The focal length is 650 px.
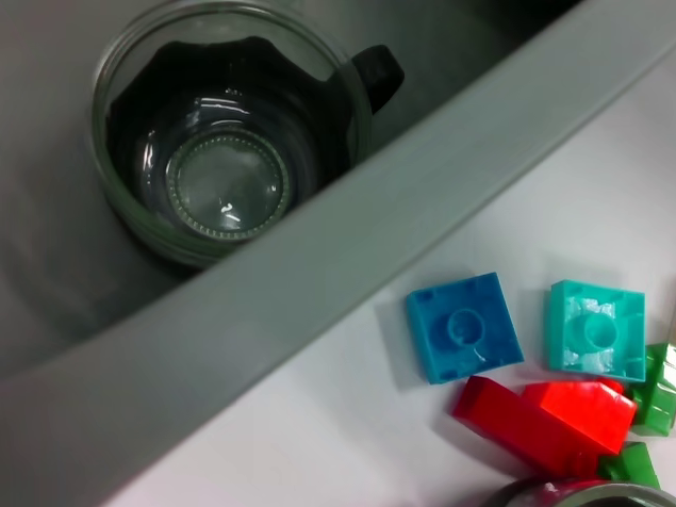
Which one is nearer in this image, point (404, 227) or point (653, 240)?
point (404, 227)

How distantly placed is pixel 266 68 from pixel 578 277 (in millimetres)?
135

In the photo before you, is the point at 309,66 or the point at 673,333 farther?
the point at 673,333

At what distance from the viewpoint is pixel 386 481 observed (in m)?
0.210

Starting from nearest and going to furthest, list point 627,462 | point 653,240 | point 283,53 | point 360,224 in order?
1. point 360,224
2. point 283,53
3. point 627,462
4. point 653,240

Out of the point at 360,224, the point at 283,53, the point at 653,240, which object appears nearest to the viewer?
the point at 360,224

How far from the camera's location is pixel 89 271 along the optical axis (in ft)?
0.664

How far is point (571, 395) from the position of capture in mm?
218

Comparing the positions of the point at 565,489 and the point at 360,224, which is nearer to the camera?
the point at 360,224

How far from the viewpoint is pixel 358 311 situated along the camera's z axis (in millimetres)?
221

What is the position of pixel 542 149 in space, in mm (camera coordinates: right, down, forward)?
(21, -11, 68)

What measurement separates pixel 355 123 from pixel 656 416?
5.61 inches

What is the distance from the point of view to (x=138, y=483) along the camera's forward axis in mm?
195

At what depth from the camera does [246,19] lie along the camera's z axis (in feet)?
0.595

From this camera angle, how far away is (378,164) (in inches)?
2.52

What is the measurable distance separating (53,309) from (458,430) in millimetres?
135

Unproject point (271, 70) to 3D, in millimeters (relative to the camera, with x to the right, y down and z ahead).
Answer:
(-20, -55, 195)

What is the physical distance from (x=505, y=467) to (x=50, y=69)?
7.88 inches

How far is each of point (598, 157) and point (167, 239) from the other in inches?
6.73

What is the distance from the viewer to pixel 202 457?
7.88 inches

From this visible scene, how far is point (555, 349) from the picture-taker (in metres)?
0.228

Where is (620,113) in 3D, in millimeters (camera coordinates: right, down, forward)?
(111, -55, 261)

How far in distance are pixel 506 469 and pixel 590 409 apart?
0.112 feet
